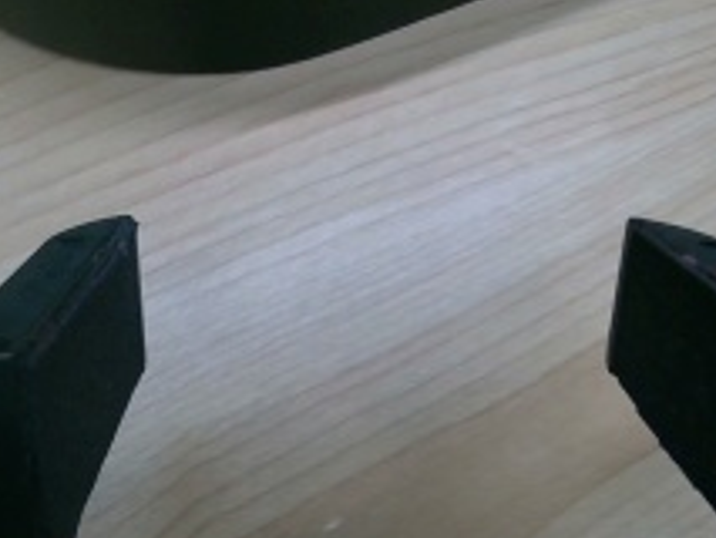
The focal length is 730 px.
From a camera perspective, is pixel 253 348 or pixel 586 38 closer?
pixel 253 348

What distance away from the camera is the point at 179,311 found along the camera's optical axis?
0.131 meters

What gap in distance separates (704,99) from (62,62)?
146 mm

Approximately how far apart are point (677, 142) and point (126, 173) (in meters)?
0.119

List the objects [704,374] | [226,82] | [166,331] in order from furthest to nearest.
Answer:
[226,82] > [166,331] > [704,374]

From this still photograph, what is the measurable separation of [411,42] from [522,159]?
39 millimetres

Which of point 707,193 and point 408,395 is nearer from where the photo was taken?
point 408,395

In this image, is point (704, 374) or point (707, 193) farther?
point (707, 193)

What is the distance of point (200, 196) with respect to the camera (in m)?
0.143

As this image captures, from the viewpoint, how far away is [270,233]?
14.1 cm

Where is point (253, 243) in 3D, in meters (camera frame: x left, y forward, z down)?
(0.020, 0.140, -0.005)

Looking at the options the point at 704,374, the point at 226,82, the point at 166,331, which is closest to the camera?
the point at 704,374

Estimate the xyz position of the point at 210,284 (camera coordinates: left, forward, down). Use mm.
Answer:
(28, 134, 3)

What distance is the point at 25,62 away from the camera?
15.3 centimetres

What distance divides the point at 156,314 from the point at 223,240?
0.063 feet

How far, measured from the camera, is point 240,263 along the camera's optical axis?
0.450 feet

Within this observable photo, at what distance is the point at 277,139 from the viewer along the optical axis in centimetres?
15.1

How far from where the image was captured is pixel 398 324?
0.444 feet

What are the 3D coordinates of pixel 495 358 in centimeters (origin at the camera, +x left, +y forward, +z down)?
(-2.5, 13.5, 1.6)

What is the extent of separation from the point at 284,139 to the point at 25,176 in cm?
5.3

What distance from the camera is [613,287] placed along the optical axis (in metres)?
0.145

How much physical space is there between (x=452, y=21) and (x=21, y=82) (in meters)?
0.099

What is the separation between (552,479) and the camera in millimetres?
126
